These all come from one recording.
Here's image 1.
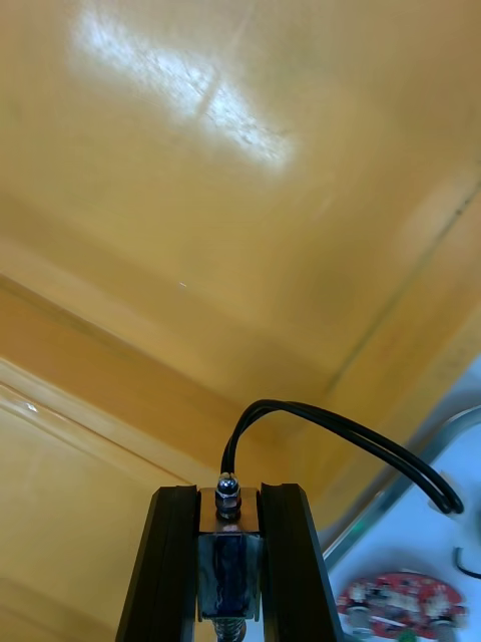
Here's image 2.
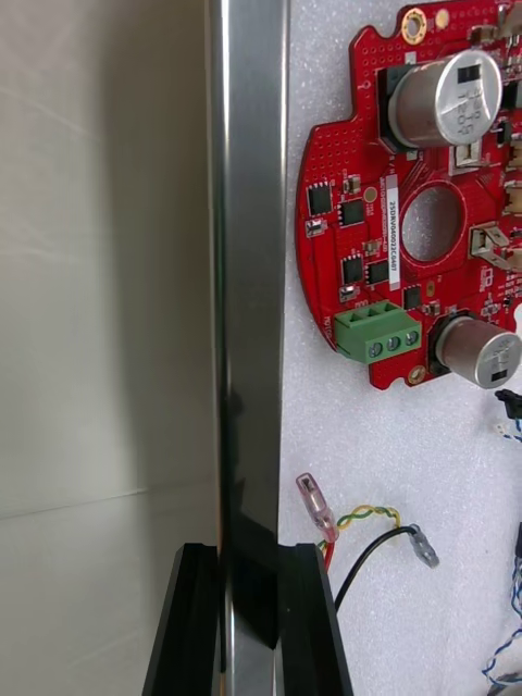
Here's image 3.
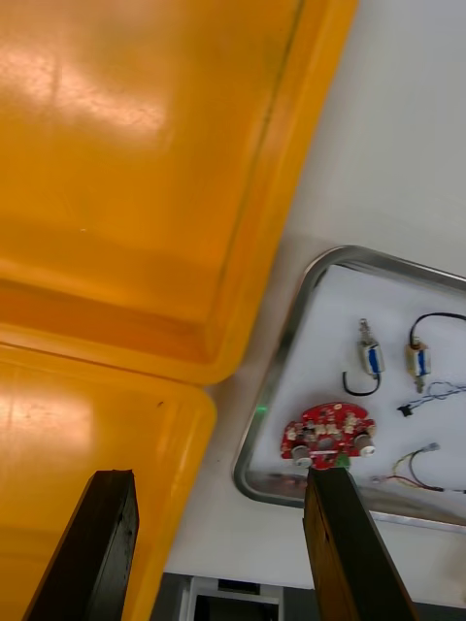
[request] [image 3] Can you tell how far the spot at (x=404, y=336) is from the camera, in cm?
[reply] Around 35.2 cm
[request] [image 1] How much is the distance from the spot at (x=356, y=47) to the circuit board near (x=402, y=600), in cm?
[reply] Around 36.4 cm
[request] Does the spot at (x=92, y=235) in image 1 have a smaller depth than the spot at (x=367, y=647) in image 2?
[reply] No
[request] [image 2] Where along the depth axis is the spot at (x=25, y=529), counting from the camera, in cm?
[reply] Around 11.5 cm
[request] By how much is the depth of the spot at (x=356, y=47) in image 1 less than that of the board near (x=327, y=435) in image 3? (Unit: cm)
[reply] 16.8 cm
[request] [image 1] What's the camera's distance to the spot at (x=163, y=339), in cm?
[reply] Around 26.2 cm
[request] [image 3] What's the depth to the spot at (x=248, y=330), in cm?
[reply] Around 26.8 cm
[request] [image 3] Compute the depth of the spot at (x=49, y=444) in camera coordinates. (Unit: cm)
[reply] Around 36.3 cm
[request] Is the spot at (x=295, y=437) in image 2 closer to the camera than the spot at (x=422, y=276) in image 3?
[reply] Yes
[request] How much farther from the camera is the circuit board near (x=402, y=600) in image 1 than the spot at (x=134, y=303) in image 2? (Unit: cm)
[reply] 17.7 cm
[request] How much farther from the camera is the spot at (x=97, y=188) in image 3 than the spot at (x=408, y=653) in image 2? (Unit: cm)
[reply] 6.6 cm
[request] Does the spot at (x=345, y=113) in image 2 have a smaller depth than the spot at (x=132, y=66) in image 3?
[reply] Yes
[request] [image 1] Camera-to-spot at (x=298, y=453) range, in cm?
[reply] Around 25.0 cm
